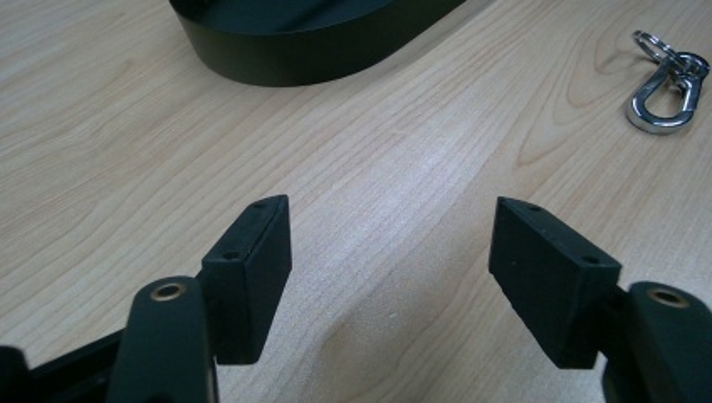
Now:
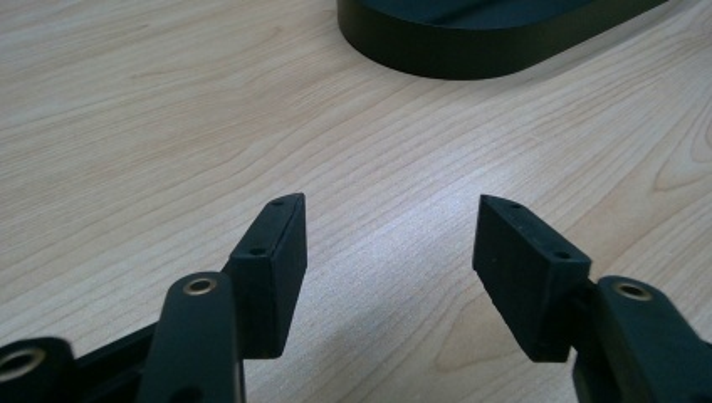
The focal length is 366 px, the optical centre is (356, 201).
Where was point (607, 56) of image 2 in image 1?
[471, 25]
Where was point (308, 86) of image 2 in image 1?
[160, 123]
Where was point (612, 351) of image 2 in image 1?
on the gripper
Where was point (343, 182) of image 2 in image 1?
[197, 227]
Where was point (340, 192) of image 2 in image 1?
[193, 239]
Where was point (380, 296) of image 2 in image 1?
hidden
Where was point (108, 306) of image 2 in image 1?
out of view
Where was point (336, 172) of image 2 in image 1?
[190, 216]
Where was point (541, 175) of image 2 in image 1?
[405, 173]
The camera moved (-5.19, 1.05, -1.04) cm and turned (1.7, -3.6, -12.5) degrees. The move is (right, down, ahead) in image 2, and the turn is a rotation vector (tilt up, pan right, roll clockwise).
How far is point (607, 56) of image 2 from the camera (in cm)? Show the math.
In image 1: (471, 25)
Lens distortion: small
Without the rotation = (471, 25) rotated by (-1.7, 3.6, 12.5) degrees = (530, 66)
Disparity in x = 530 - 607 = -77 px
Pixels from centre = 530 - 356 = 174 px
Depth = (focal length · move right - pixels from centre · move ahead) / disparity = (366 · (-5.19) - 174 · (-1.04)) / (-77) = (-1899.54 - (-180.96)) / (-77) = -1718.58 / (-77) = 22.3 cm
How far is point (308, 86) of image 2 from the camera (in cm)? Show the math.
In image 1: (160, 123)
Lens distortion: small
Without the rotation = (160, 123) rotated by (-1.7, 3.6, 12.5) degrees = (209, 100)
Disparity in x = 209 - 308 = -99 px
Pixels from centre = 209 - 356 = -147 px
Depth = (focal length · move right - pixels from centre · move ahead) / disparity = (366 · (-5.19) - (-147) · (-1.04)) / (-99) = (-1899.54 - 152.88) / (-99) = -2052.42 / (-99) = 20.7 cm
